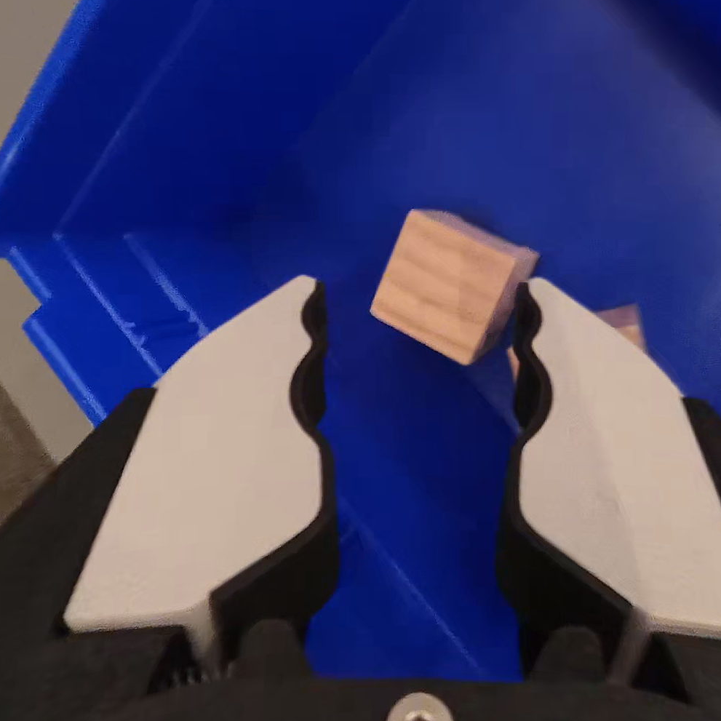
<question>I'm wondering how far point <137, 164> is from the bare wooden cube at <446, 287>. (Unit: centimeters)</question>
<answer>11.1 cm</answer>
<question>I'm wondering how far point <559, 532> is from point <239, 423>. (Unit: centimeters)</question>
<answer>4.7 cm</answer>
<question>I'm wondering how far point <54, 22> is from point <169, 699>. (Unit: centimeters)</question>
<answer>33.0 cm</answer>
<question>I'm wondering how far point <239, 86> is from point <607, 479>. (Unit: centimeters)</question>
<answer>17.9 cm</answer>
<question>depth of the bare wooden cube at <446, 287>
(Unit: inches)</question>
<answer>7.2 in</answer>
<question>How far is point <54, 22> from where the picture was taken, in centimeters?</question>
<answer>29.0 cm</answer>
